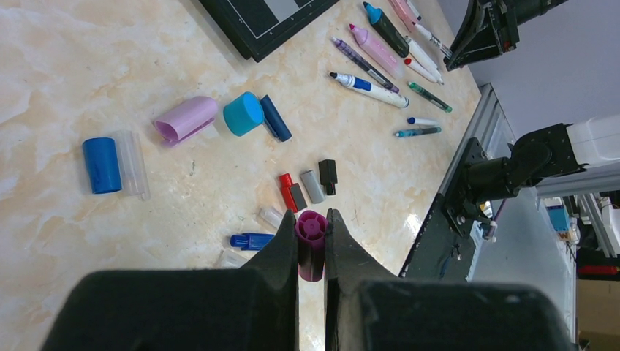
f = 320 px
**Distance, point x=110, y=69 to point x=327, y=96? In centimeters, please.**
19.8 cm

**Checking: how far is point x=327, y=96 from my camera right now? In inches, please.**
13.2 in

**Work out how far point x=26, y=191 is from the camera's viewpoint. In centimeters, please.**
16.5 cm

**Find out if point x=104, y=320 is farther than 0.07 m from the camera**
No

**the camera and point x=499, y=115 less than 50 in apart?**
Yes

